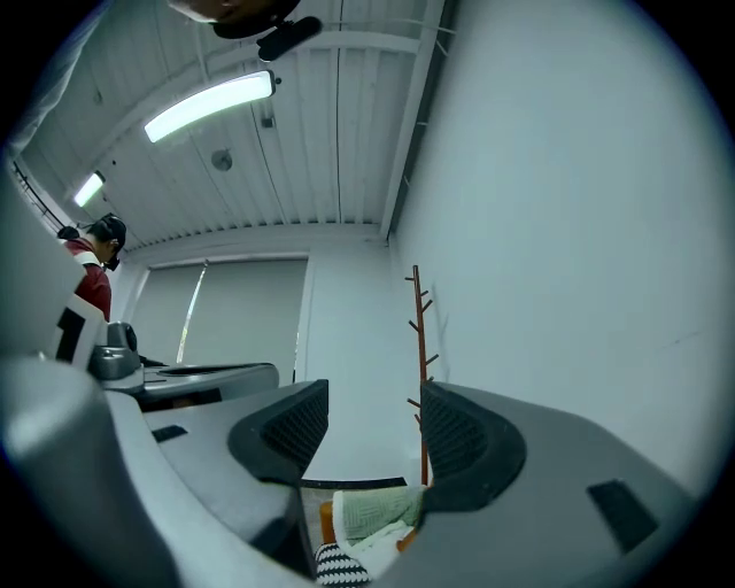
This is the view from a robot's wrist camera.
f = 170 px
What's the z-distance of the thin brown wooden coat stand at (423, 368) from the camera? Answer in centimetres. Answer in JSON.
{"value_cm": 86.2}
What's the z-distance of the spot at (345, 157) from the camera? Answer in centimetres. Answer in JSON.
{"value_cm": 150.7}
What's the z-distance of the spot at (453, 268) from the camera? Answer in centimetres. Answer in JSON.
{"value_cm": 93.8}
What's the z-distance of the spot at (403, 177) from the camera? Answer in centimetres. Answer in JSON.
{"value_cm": 165.0}
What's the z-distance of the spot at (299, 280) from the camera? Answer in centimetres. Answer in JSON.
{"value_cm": 221.5}
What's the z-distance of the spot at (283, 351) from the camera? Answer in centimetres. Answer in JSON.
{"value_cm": 182.6}
